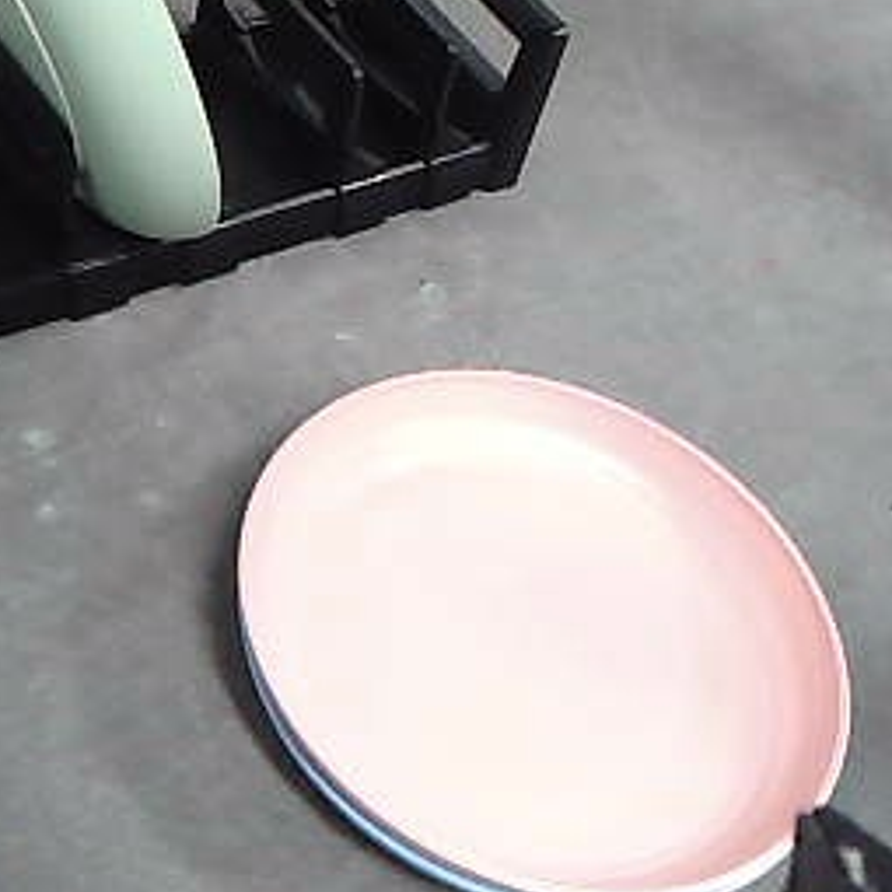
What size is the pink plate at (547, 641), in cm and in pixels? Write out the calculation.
Actual size ≈ 20.2 cm
Edges: (255, 486), (826, 790)
Size in the image = √((826 - 255)² + (790 - 486)²) = 647 px
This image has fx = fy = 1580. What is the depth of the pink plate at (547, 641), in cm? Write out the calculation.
Depth = focal length × actual size / size in the image = 1580 × 20.2 / 647 = 49.3 cm
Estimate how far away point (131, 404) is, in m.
0.56
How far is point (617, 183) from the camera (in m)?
0.70
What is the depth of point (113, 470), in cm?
53.6
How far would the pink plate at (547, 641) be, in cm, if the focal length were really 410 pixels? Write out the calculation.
Depth = focal length × actual size / size in the image = 410 × 20.2 / 647 = 12.8 cm
